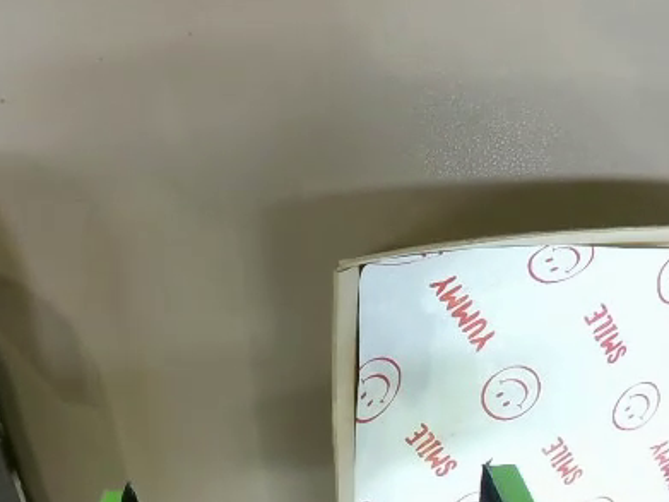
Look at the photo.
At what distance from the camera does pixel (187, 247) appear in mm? 154 millimeters
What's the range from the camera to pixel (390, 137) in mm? 152 millimeters
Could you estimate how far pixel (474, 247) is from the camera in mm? 146 millimeters
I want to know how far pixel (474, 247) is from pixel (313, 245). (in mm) 40 millimeters
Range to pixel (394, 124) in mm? 151 millimeters
